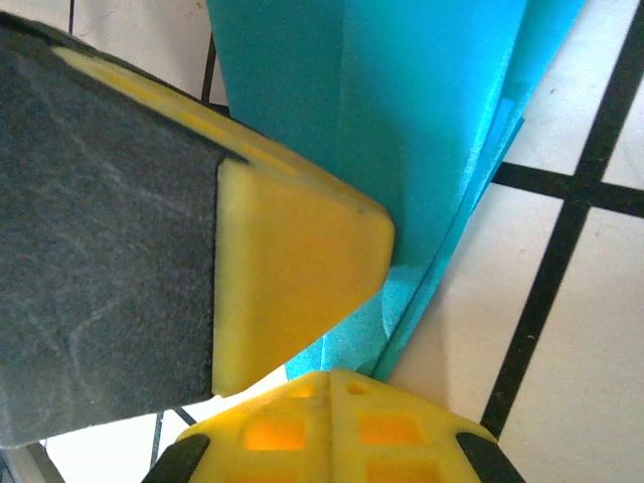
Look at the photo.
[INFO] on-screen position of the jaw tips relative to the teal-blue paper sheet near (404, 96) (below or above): below
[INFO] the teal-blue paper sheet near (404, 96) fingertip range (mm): 67
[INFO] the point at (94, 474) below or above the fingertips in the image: below
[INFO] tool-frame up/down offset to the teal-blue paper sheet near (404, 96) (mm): up by 64
